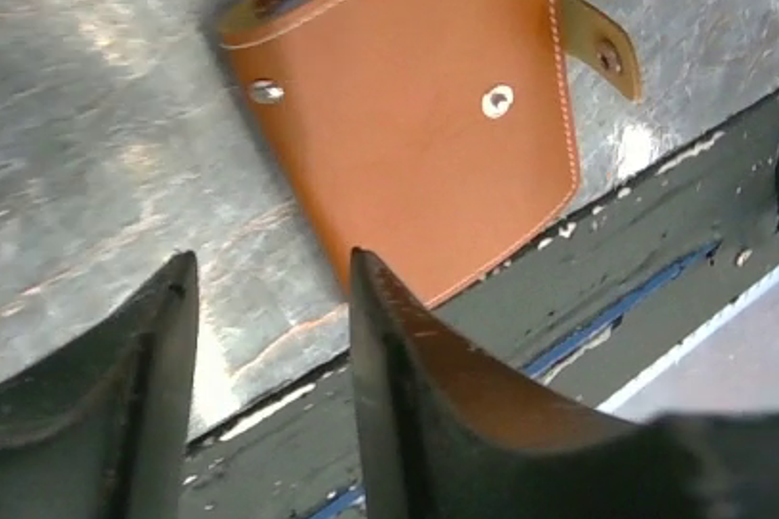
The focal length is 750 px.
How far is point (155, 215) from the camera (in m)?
0.177
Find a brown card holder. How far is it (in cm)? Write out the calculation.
Position in the image: (408, 87)
Edges: (283, 168), (593, 8)
Apparent span = √((593 − 283)² + (168 − 8)²) = 349 px
True span ≈ 8.9 cm
Depth = focal length × true span ÷ apparent span = 750 × 8.9 ÷ 349 = 19.1 cm
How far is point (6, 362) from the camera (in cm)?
17.0
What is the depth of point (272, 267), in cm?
20.4
